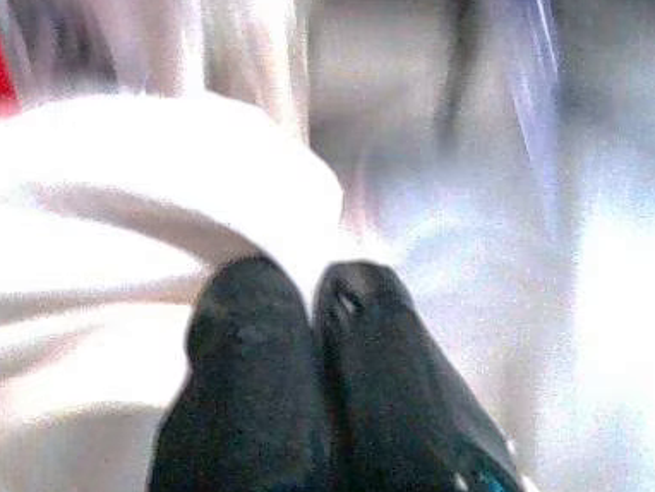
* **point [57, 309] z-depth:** 0.098 metres
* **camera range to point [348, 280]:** 0.071 metres
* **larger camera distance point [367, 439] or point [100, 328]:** point [100, 328]
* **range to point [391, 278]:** 0.080 metres
